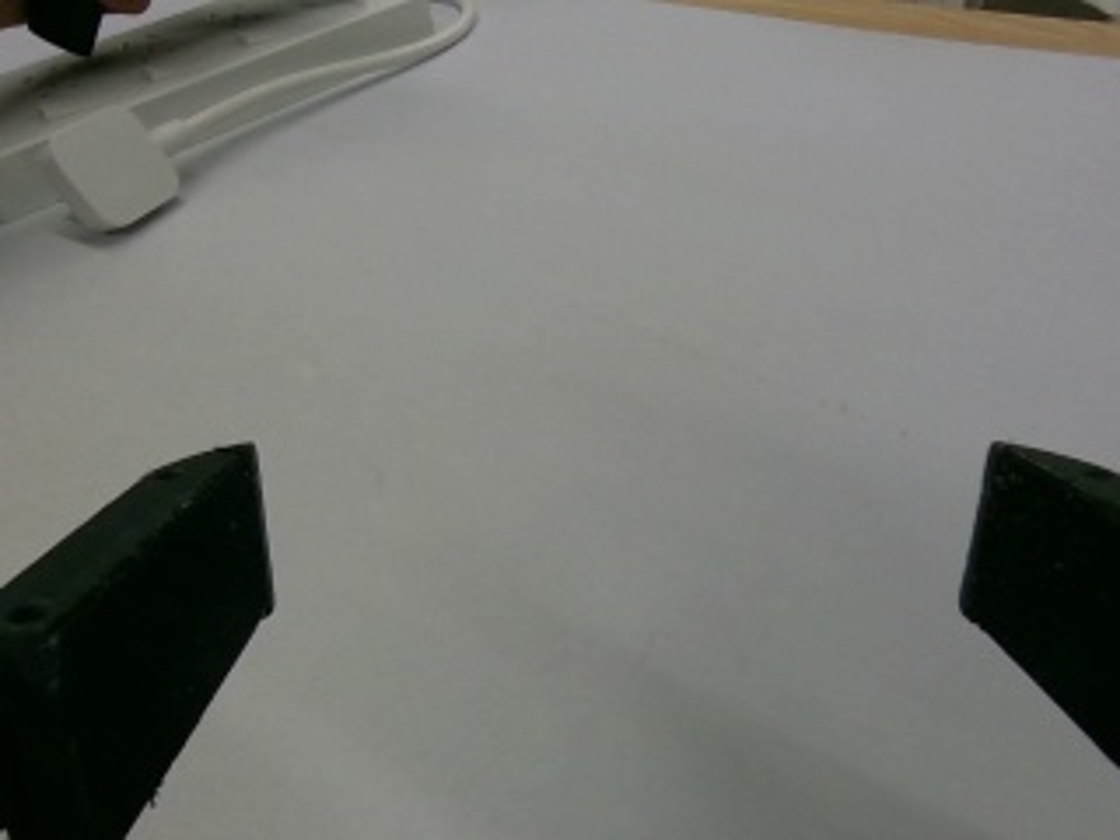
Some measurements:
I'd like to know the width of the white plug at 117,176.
Approx. 3.7 cm.
